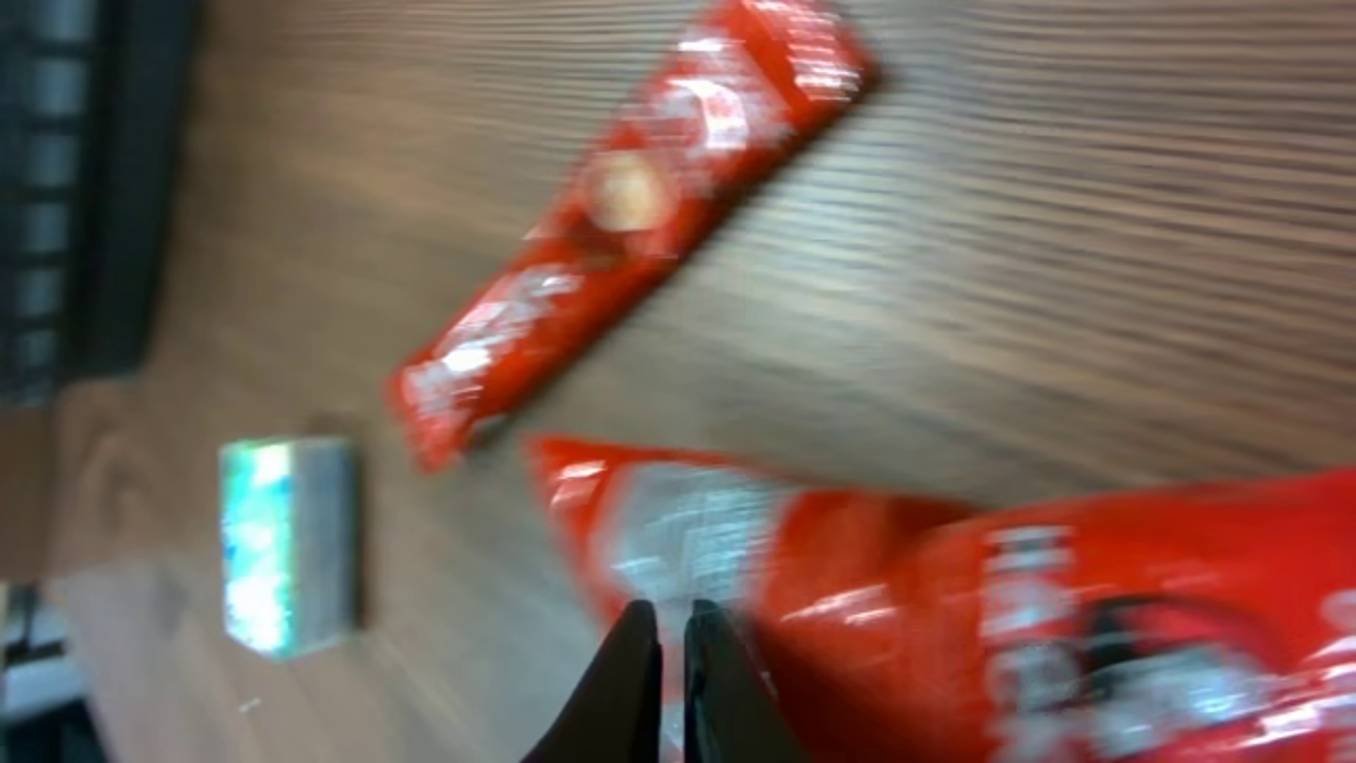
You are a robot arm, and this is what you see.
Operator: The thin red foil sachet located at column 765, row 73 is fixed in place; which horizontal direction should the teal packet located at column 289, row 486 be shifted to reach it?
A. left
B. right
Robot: B. right
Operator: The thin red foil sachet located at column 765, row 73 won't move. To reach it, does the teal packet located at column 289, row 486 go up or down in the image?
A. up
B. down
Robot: A. up
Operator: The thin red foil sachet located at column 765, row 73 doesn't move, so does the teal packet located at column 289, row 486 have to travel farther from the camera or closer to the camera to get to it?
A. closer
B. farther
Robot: A. closer
